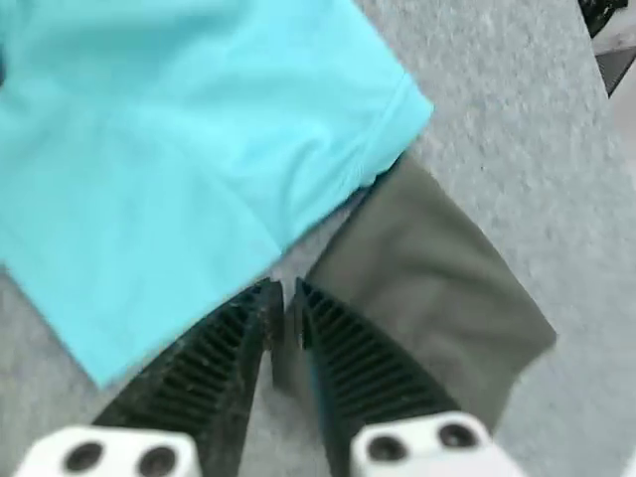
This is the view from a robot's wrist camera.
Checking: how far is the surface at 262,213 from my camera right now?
The z-distance from the camera to the surface at 262,213 is 22.0 centimetres.
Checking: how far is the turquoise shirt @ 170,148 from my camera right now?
The z-distance from the camera to the turquoise shirt @ 170,148 is 20.9 centimetres.
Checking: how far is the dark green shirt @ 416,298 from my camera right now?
The z-distance from the camera to the dark green shirt @ 416,298 is 26.8 centimetres.
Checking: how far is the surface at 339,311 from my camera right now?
The z-distance from the camera to the surface at 339,311 is 11.8 centimetres.
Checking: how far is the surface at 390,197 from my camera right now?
The z-distance from the camera to the surface at 390,197 is 26.6 centimetres.
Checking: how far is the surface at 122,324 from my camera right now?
The z-distance from the camera to the surface at 122,324 is 20.4 centimetres.
